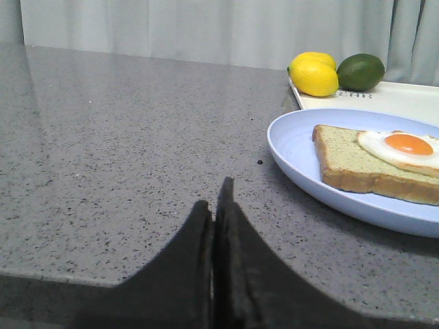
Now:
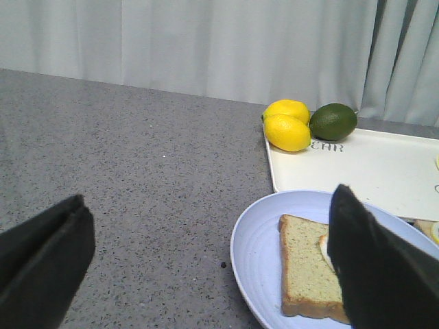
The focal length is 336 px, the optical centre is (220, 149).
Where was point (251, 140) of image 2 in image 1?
[278, 91]
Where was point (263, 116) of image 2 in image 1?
[289, 68]
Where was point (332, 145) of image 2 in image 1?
[360, 94]
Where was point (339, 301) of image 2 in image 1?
[382, 173]
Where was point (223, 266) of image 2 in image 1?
[260, 162]
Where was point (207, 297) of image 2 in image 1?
[246, 180]
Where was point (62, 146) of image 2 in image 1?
[97, 90]
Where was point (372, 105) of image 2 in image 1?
[398, 65]
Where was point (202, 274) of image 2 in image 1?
[240, 167]
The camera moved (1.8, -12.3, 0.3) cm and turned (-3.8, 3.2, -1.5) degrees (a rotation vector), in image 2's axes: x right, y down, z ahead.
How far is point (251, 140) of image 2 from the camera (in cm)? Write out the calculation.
Same point in image 1: (278, 91)
Lens distortion: small
Without the rotation = (278, 91) rotated by (3.8, -3.2, 1.5) degrees = (261, 70)
Shift in y = 70 - 140 = -70 px
Pixels from centre = 70 - 149 = -79 px
Depth = (focal length * move down - pixels from centre * move ahead) / shift = (336 * (-12.3) - (-79) * 0.3) / (-70) = (-4132.8 - (-23.7)) / (-70) = -4109.1 / (-70) = 58.7 cm
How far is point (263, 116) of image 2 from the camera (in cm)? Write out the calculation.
Same point in image 1: (289, 68)
Lens distortion: small
Without the rotation = (289, 68) rotated by (3.8, -3.2, 1.5) degrees = (273, 47)
Shift in y = 47 - 116 = -69 px
Pixels from centre = 47 - 149 = -102 px
Depth = (focal length * move down - pixels from centre * move ahead) / shift = (336 * (-12.3) - (-102) * 0.3) / (-69) = (-4132.8 - (-30.6)) / (-69) = -4102.2 / (-69) = 59.5 cm
